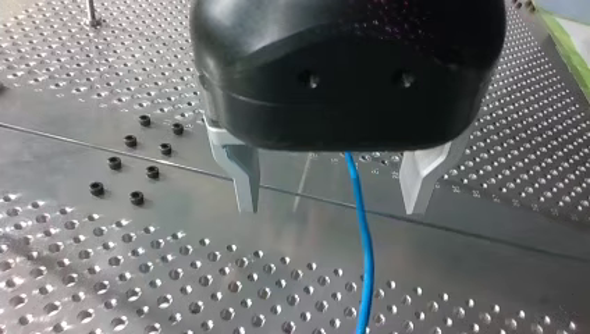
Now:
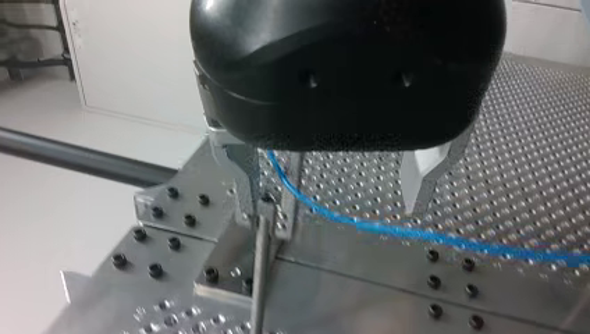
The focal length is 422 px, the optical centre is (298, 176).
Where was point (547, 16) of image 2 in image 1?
out of view
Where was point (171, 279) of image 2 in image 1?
out of view
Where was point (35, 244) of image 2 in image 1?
out of view
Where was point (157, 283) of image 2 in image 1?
out of view
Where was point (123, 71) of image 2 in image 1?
out of view
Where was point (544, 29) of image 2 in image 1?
out of view
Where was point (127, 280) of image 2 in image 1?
out of view
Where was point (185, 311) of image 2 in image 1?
out of view
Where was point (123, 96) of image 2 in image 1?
out of view
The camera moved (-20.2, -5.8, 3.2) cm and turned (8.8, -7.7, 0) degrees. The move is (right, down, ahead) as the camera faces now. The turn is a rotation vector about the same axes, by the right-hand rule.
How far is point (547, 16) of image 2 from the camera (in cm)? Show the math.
Match in image 1: out of view, so can't triangulate
Estimated depth ≈ 123.5 cm
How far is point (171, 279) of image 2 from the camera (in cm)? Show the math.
Match in image 1: out of view, so can't triangulate
Estimated depth ≈ 32.1 cm
